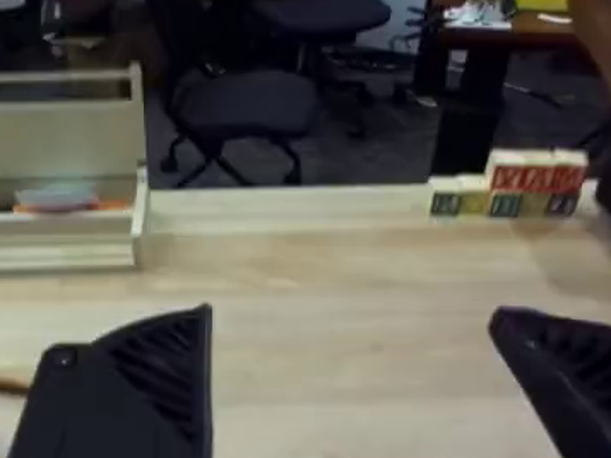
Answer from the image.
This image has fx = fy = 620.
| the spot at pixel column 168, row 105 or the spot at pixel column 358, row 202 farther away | The spot at pixel column 168, row 105 |
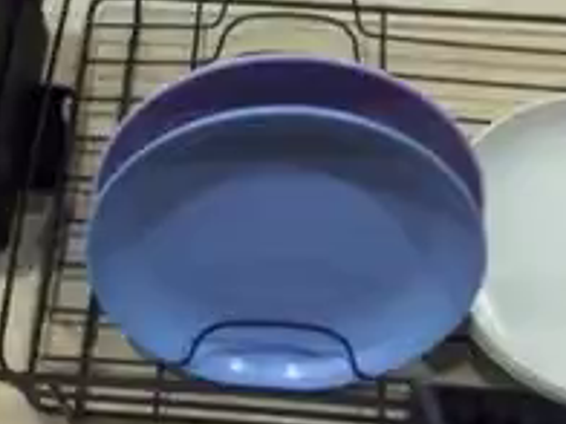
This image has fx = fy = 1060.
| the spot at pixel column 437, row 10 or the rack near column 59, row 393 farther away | The spot at pixel column 437, row 10 |
